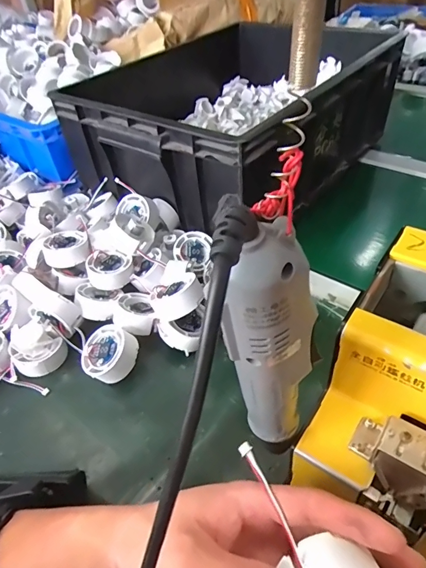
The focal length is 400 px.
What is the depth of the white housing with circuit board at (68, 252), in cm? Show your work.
Endpoints: (41, 249), (90, 250)
Actual size ≈ 6.0 cm
Size in pixels = √((90 - 41)² + (250 - 249)²) = 49 px
Depth = focal length · actual size / size in pixels = 400 · 6.0 / 49 = 49.0 cm
